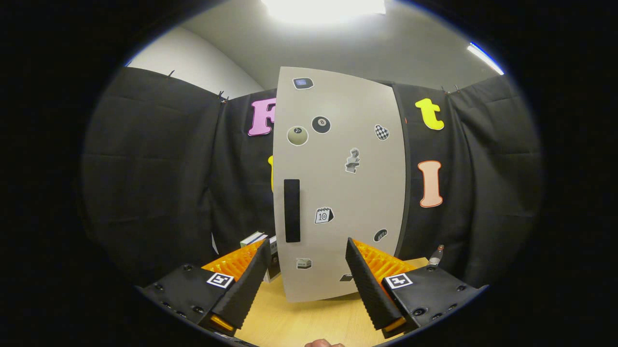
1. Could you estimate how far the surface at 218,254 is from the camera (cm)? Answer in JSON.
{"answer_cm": 80.3}
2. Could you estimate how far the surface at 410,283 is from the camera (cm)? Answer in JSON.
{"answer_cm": 5.5}
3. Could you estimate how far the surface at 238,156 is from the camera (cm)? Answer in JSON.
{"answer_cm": 83.9}
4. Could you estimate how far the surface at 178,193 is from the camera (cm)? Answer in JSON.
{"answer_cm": 64.1}
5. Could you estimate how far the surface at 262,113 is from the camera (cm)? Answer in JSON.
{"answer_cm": 81.8}
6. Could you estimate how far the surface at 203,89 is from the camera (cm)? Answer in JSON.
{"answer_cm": 76.1}
